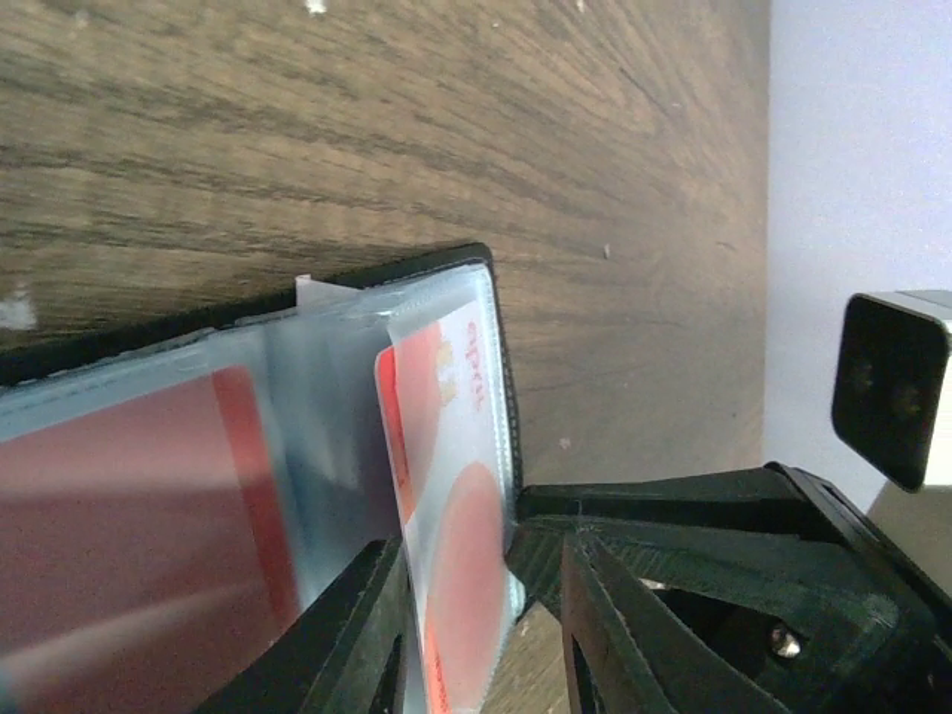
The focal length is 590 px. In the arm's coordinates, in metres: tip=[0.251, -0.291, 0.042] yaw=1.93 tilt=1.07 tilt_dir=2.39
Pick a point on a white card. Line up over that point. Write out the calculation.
White card: at (454, 551)
Spot straight below the gripper: (419, 558)
Offset right in the picture ≈ 0.018 m
Offset up in the picture ≈ -0.006 m
Picture right, in the arm's axes = (cos(yaw), sin(yaw)) = (cos(1.93), sin(1.93)) = (-0.352, 0.936)
Picture up, in the arm's axes = (-sin(yaw), cos(yaw)) = (-0.936, -0.352)
Move = offset right * picture right + offset up * picture up = 0.018 * (-0.352, 0.936) + (-0.006) * (-0.936, -0.352) = (-0.001, 0.019) m
New position = tip + move = (0.251, -0.291) + (-0.001, 0.019) = (0.250, -0.272) m
Length of the move = sqrt((-0.001)^2 + 0.019^2) = 0.019 m
Lined up before moving (within 0.02 m)? 0.019 < 0.02, so yes
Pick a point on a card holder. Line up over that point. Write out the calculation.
Card holder: at (322, 387)
Spot straight below the gripper: (419, 558)
Offset right in the picture ≈ -0.009 m
Offset up in the picture ≈ 0.030 m
Picture right, in the arm's axes = (cos(yaw), sin(yaw)) = (cos(1.93), sin(1.93)) = (-0.352, 0.936)
Picture up, in the arm's axes = (-sin(yaw), cos(yaw)) = (-0.936, -0.352)
Move = offset right * picture right + offset up * picture up = -0.009 * (-0.352, 0.936) + 0.030 * (-0.936, -0.352) = (-0.025, -0.019) m
New position = tip + move = (0.251, -0.291) + (-0.025, -0.019) = (0.226, -0.310) m
Length of the move = sqrt((-0.025)^2 + (-0.019)^2) = 0.031 m
Lined up before moving (within 0.02 m)? 0.031 >= 0.02, so no
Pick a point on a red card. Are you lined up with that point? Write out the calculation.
Red card: at (134, 506)
Spot straight below the gripper: (419, 558)
Offset right in the picture ≈ -0.039 m
Offset up in the picture ≈ 0.016 m
Picture right, in the arm's axes = (cos(yaw), sin(yaw)) = (cos(1.93), sin(1.93)) = (-0.352, 0.936)
Picture up, in the arm's axes = (-sin(yaw), cos(yaw)) = (-0.936, -0.352)
Move = offset right * picture right + offset up * picture up = -0.039 * (-0.352, 0.936) + 0.016 * (-0.936, -0.352) = (-0.001, -0.042) m
New position = tip + move = (0.251, -0.291) + (-0.001, -0.042) = (0.250, -0.333) m
Length of the move = sqrt((-0.001)^2 + (-0.042)^2) = 0.042 m
Lined up (within 0.02 m)? 0.042 >= 0.02, so no
